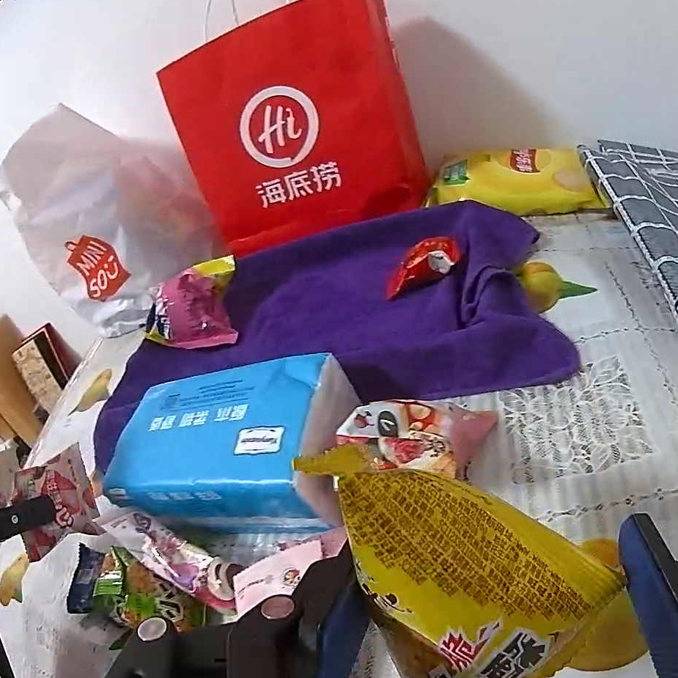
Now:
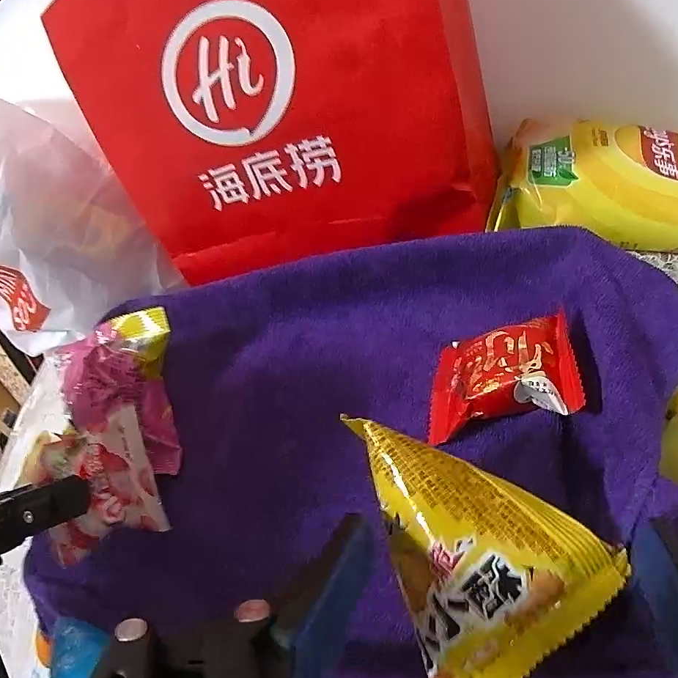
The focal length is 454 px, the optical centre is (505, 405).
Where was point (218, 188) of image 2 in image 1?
[267, 193]
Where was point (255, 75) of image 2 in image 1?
[296, 128]
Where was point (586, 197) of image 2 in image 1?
[476, 188]
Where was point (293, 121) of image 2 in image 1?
[316, 153]
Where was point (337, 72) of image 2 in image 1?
[340, 127]
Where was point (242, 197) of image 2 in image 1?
[282, 198]
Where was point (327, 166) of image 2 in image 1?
[333, 177]
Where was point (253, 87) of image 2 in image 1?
[295, 134]
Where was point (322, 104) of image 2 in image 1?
[332, 144]
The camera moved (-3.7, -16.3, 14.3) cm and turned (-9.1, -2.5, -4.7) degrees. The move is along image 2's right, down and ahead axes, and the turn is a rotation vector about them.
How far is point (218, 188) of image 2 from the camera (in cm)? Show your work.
In image 1: (267, 193)
Lens distortion: too large to triangulate
Depth by eye ≈ 19.9 cm
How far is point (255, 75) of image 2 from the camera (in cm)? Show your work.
In image 1: (296, 128)
Lens distortion: too large to triangulate
Depth by eye ≈ 14.5 cm
